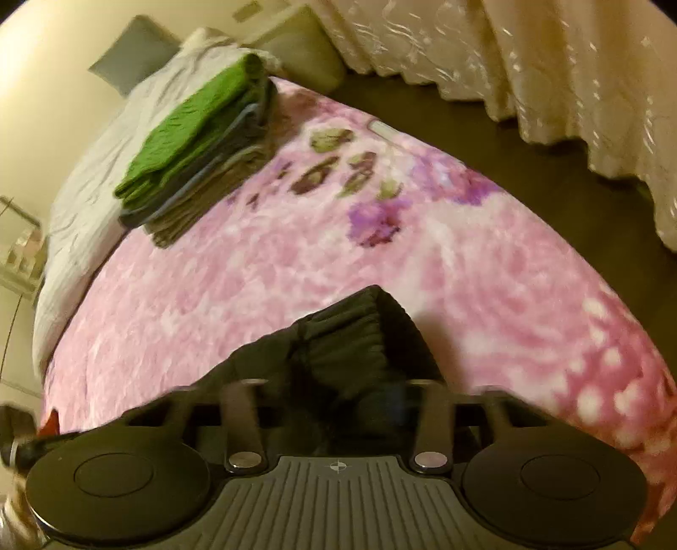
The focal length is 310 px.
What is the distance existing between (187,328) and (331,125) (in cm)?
31.0

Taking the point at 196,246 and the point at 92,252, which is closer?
the point at 196,246

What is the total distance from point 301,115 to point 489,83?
2.211 ft

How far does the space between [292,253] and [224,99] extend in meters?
0.249

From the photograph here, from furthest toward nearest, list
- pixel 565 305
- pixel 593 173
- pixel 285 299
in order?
pixel 593 173
pixel 285 299
pixel 565 305

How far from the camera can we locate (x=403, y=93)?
1.179m

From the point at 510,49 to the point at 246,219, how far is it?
694 mm

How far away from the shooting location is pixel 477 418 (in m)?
0.076

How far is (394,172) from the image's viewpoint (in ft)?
0.864

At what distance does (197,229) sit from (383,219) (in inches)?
13.15

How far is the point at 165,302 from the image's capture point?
1.407 feet

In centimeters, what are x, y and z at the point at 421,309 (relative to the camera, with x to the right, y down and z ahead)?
(5.2, 0.9, 19.5)

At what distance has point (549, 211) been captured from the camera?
68.8 cm

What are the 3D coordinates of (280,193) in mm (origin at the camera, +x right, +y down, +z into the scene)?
(-68, -116, 349)

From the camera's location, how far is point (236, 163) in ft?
1.326

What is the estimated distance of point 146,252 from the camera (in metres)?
0.583

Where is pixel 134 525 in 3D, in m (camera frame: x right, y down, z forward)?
(-0.034, 0.038, 0.033)

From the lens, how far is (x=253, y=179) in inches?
16.09

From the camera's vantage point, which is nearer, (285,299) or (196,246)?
(285,299)

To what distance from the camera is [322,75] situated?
1.405 metres

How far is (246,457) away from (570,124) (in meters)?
0.977

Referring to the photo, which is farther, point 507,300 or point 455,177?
point 455,177

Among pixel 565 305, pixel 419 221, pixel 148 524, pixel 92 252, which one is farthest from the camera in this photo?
pixel 92 252
